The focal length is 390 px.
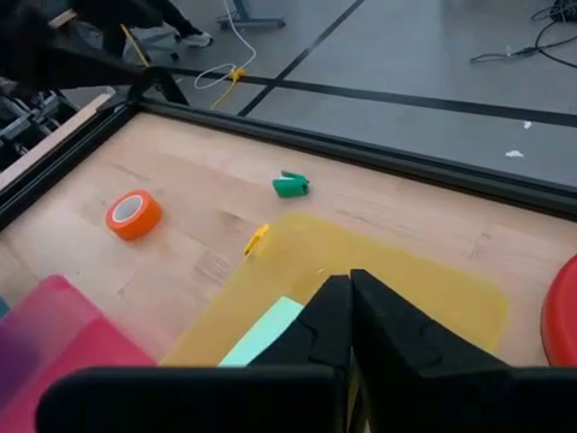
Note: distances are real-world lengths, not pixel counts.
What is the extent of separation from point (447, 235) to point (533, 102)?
154.6 centimetres

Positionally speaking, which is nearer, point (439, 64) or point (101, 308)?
point (101, 308)

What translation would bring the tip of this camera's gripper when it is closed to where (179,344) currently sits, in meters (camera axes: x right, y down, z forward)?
(-0.094, 0.072, 0.172)

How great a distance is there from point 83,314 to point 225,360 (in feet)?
0.705

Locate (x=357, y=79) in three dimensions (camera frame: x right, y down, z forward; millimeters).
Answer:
(376, -736, 2087)

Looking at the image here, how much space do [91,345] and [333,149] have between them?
1.059 feet

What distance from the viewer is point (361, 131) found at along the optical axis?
5.892 feet

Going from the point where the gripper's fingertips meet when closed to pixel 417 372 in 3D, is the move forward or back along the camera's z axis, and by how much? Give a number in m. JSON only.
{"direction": "back", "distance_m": 0.053}

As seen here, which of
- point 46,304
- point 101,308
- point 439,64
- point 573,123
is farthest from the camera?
point 439,64

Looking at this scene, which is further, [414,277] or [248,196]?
[248,196]

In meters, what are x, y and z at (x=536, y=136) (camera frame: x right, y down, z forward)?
(0.938, -0.302, 1.411)

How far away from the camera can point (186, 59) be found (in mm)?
3129

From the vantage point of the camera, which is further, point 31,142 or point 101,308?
point 31,142

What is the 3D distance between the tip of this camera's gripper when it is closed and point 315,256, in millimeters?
234

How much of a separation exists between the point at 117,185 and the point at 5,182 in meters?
0.283

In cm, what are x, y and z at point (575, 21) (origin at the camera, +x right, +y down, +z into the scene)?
(135.9, -92.7, 175.9)

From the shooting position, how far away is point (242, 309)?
31.6cm

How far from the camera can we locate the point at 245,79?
2.562 meters

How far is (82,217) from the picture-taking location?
55.7 centimetres

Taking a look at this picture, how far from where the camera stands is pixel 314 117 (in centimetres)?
200.3

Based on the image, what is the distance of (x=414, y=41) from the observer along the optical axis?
214.8 cm

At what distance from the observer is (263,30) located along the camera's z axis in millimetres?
2956

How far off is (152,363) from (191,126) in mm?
376

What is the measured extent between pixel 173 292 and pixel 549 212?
35.7 cm

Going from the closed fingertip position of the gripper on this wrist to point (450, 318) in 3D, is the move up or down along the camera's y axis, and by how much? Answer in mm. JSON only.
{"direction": "down", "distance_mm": 48}

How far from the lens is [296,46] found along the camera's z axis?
261.0cm

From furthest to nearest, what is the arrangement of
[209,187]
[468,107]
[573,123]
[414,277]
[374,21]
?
[374,21] > [468,107] > [573,123] > [209,187] > [414,277]
